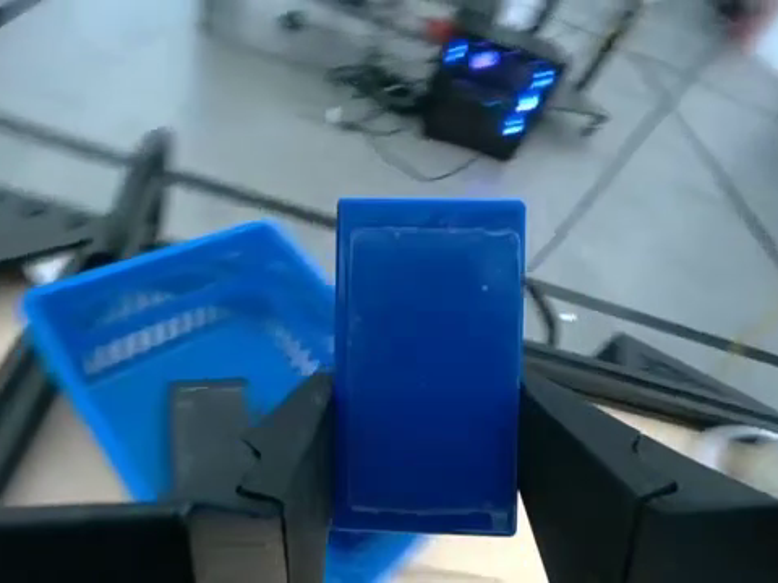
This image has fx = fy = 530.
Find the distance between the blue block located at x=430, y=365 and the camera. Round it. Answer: 0.09 metres
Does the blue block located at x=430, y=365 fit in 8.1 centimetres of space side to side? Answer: yes
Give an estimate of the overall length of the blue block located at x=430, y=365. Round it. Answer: 0.06 metres
